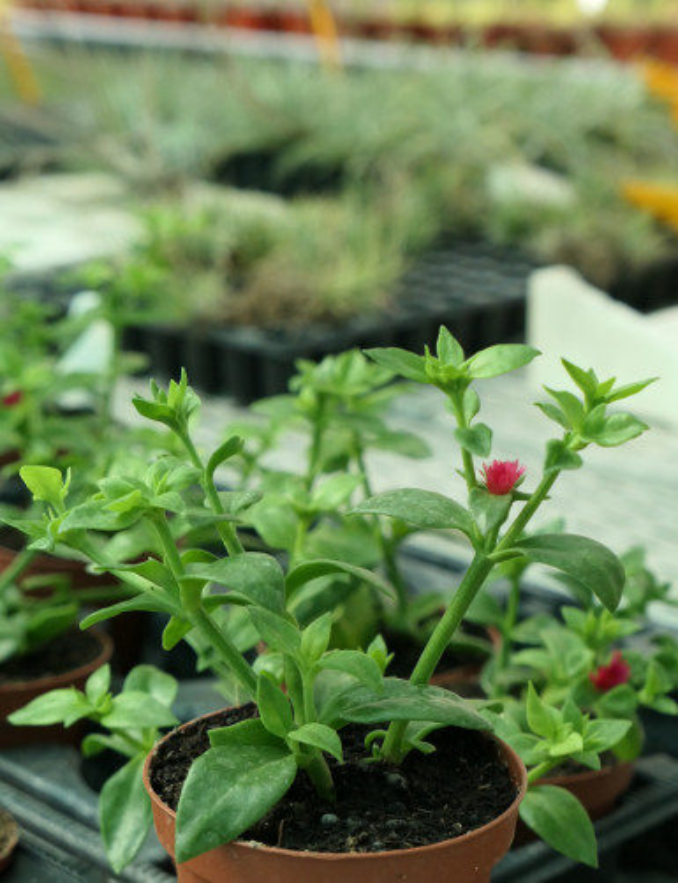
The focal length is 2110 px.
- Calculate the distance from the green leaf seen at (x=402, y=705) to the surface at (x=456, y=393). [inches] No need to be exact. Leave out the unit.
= 4
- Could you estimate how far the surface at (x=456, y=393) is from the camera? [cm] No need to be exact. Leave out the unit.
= 64
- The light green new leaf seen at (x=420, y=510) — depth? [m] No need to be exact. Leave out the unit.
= 0.62
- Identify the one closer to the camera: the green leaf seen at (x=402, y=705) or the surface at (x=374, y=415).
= green leaf seen at (x=402, y=705)
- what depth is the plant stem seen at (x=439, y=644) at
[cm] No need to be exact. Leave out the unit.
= 63
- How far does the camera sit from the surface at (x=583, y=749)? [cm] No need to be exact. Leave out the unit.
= 69
